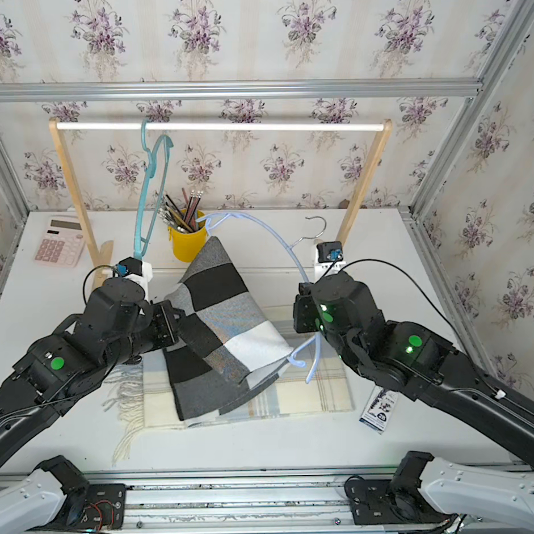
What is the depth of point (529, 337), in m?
0.884
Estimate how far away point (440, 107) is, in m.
1.029
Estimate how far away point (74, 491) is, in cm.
63.7
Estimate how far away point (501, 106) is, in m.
0.945
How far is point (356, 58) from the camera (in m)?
0.946
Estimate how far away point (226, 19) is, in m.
0.882
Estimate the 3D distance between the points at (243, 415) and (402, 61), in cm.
86.2
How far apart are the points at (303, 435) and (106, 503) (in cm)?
39.9
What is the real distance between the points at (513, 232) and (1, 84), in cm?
121.4
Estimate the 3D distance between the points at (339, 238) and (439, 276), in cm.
36.6
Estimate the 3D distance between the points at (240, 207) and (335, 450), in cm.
70.5
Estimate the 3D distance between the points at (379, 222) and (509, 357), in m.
0.471
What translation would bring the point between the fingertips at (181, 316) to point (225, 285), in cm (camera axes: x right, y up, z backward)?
8.0, 4.6, -7.2
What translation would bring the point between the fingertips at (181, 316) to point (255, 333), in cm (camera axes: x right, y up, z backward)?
12.7, -2.9, 0.3
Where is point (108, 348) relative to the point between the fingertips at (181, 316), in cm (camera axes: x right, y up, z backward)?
-8.3, -1.2, 18.0
